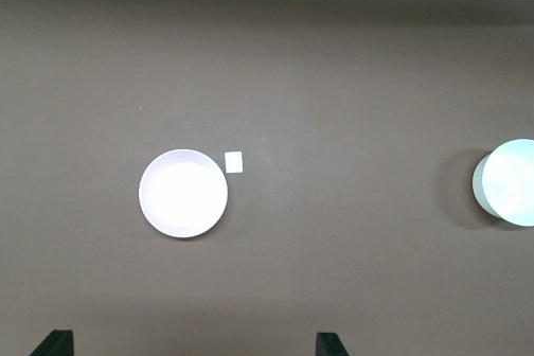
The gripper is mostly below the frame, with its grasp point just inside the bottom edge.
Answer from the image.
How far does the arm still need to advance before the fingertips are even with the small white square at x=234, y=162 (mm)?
435
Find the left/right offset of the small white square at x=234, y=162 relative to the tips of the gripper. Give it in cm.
2.7 to the right
